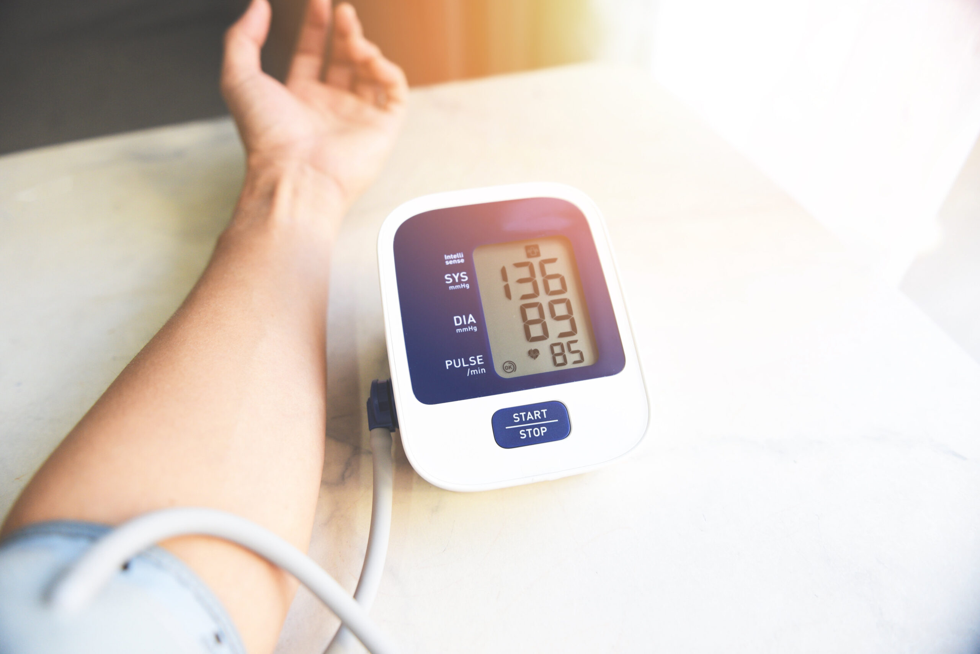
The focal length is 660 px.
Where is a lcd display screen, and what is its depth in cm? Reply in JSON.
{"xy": [534, 307], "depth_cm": 29.3}
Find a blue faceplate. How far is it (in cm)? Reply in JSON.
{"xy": [459, 296], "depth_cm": 28.8}
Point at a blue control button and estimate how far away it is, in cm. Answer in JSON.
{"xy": [530, 424], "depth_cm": 27.0}
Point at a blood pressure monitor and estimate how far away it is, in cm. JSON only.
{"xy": [508, 336], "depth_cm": 28.7}
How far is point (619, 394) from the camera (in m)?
0.280
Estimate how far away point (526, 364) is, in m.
0.285
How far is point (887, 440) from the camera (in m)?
0.296
